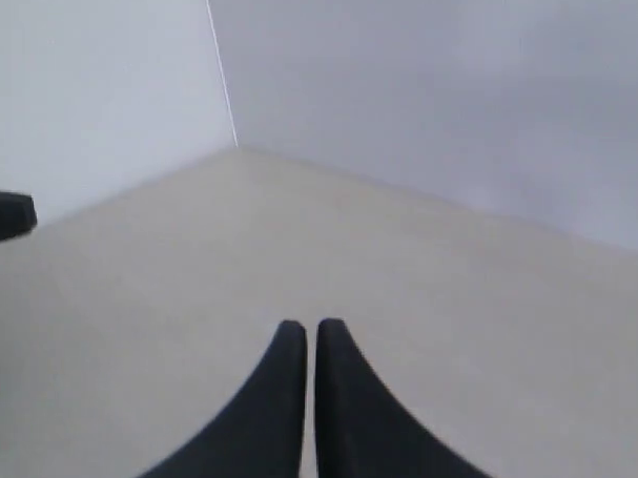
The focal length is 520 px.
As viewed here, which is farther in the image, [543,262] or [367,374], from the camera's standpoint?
[543,262]

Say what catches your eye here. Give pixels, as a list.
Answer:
- black block [6,214]

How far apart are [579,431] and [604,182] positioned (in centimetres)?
31.5

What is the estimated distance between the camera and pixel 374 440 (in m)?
0.072

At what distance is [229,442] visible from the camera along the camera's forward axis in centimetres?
7.0

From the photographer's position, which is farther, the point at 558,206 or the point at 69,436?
the point at 558,206

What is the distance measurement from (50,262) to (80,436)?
15.09 inches

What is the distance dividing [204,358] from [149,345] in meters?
0.076

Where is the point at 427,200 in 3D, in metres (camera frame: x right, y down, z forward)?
(0.172, -0.062, 0.821)

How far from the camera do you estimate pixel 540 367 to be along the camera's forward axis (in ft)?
1.612

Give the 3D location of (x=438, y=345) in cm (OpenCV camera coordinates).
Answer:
(12.2, 10.8, 53.5)

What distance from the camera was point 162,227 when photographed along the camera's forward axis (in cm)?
85.0

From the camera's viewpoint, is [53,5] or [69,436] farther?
[53,5]

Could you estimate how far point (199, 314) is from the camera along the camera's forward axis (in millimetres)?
630

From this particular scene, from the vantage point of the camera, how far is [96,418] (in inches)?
19.94

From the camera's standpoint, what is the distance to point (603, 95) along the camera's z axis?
568mm

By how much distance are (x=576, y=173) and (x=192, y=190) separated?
25.38 inches

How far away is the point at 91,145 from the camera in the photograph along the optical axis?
89.8cm
